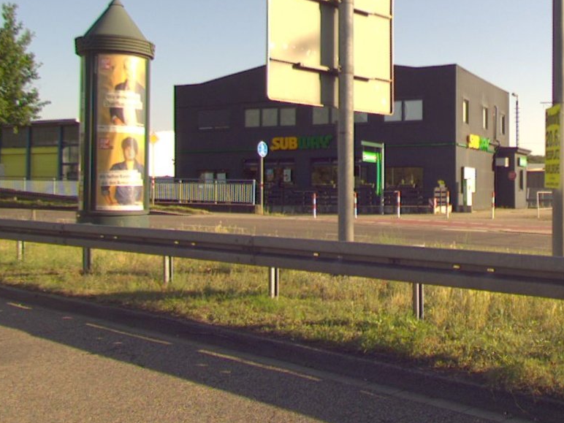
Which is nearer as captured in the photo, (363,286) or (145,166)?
(363,286)

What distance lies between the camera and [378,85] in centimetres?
1097

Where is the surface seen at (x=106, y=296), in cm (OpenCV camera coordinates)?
(-195, 94, 889)

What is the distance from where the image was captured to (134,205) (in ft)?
56.8

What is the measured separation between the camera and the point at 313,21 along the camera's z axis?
1007 centimetres

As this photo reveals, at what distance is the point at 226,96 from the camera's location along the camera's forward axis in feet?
142

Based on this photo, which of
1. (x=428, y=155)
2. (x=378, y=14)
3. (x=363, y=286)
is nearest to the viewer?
(x=363, y=286)

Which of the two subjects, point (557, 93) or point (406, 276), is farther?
point (557, 93)

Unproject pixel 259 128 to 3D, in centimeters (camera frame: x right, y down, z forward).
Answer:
(-118, -455, 4214)

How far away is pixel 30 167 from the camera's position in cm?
5838

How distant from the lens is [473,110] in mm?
38447

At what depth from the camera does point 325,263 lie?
22.3ft

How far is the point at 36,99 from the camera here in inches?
1510

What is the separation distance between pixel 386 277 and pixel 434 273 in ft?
1.61

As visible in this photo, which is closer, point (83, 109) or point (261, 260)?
point (261, 260)

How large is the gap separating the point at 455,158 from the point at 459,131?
151 cm

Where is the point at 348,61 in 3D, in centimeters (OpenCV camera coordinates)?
(94, -203, 1008)

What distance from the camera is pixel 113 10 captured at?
17445 mm

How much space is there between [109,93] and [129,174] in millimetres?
1799

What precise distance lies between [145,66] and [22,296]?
28.9ft

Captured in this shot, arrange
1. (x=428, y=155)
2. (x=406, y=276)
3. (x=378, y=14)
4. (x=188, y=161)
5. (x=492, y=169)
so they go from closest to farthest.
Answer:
1. (x=406, y=276)
2. (x=378, y=14)
3. (x=428, y=155)
4. (x=492, y=169)
5. (x=188, y=161)

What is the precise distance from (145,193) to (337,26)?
8530mm

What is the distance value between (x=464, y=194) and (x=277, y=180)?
11.2m
